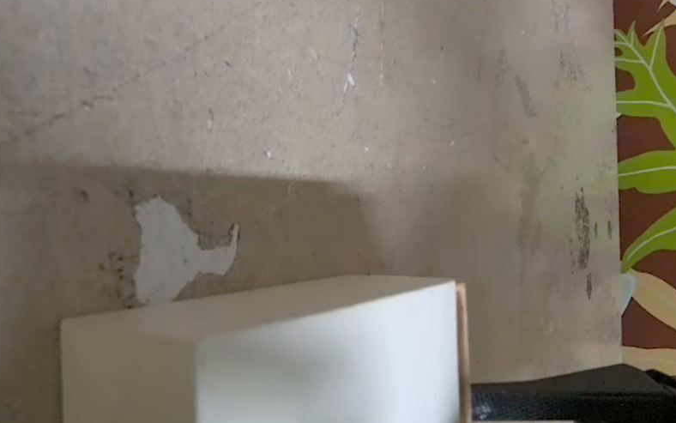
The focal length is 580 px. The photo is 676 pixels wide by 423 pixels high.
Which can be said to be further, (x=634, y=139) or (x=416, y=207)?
(x=634, y=139)

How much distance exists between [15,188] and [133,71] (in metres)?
0.033

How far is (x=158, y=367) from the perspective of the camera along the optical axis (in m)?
0.082

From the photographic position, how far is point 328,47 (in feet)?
0.562

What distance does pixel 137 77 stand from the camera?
0.376ft

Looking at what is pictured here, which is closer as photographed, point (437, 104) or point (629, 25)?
point (437, 104)

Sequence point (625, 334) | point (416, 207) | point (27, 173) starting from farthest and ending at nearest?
1. point (625, 334)
2. point (416, 207)
3. point (27, 173)

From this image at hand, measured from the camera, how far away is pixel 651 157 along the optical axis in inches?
24.62

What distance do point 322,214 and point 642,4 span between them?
0.601 metres

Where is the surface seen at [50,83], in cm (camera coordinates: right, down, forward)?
(-5.1, -2.1, 9.9)

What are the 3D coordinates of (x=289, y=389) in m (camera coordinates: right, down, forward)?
(-0.008, 0.028, 0.093)

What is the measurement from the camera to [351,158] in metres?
0.180

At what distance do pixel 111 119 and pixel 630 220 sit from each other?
0.632 meters

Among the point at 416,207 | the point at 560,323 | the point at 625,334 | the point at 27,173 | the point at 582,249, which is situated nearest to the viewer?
the point at 27,173

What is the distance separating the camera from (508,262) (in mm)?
301

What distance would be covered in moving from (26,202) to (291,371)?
5.2 cm

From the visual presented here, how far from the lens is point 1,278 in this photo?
0.295 feet

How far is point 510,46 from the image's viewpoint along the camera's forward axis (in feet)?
1.032

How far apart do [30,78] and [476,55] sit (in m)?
0.216

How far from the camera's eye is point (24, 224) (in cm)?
9.3

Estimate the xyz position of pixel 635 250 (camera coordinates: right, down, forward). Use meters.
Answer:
(0.310, 0.040, 0.632)

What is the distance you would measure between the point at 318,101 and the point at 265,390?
9.5 cm
